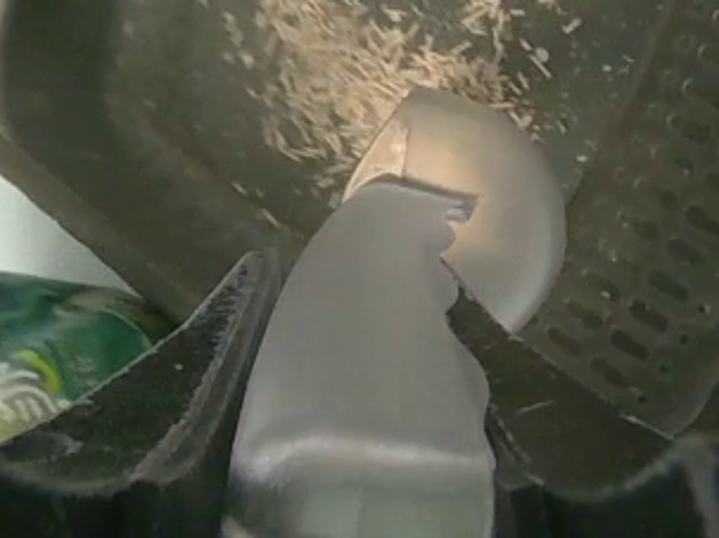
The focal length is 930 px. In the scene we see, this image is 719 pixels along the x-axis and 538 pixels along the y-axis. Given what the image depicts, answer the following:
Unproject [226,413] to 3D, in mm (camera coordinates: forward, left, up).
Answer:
(90, 13, -14)

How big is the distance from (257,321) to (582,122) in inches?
9.66

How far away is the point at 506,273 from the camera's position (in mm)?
179

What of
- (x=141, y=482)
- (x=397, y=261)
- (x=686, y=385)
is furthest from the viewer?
(x=686, y=385)

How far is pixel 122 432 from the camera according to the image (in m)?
0.082

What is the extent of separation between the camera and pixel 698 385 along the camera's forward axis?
9.86 inches

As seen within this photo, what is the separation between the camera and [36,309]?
1.098 ft

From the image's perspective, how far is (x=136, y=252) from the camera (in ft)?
1.105

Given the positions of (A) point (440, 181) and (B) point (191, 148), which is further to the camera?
(B) point (191, 148)

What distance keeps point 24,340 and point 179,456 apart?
0.837ft

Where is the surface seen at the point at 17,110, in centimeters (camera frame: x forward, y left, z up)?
(41.3, 15.5, 7.2)

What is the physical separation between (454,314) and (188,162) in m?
0.341

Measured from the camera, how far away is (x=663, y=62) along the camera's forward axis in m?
0.254

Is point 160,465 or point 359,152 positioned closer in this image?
point 160,465

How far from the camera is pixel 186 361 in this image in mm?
100

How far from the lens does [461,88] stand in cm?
35.8

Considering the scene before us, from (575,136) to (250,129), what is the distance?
0.153 metres

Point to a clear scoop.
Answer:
(378, 378)
